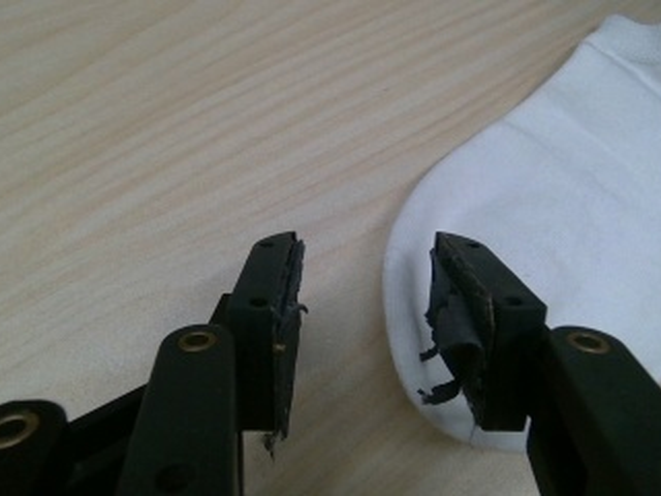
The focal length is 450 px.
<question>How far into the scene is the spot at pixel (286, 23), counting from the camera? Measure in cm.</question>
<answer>16.6</answer>
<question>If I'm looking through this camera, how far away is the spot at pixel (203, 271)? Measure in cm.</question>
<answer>11.9</answer>
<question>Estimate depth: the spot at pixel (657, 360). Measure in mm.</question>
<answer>117</answer>
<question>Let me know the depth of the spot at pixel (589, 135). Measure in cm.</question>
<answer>15.1</answer>
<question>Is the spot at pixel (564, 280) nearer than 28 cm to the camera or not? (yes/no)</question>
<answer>yes</answer>
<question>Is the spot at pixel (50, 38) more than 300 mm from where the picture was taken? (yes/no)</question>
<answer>no</answer>
